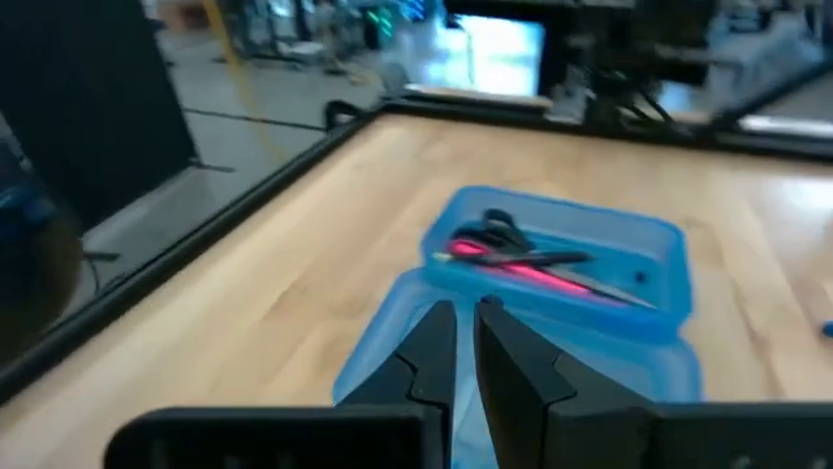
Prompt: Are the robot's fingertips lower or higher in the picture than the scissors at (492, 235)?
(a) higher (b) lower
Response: (b)

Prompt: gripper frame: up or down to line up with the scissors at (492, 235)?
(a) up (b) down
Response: (b)

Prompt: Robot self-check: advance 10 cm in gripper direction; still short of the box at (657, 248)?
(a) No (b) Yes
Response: (b)

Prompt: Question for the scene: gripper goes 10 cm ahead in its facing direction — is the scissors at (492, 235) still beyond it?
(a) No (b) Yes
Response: (b)

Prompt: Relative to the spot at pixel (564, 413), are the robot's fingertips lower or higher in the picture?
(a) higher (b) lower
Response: (a)

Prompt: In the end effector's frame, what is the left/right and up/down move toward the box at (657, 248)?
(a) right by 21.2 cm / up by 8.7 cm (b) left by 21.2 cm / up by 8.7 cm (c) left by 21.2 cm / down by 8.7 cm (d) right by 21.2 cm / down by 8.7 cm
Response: (d)

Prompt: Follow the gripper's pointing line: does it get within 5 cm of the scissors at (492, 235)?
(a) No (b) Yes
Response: (a)

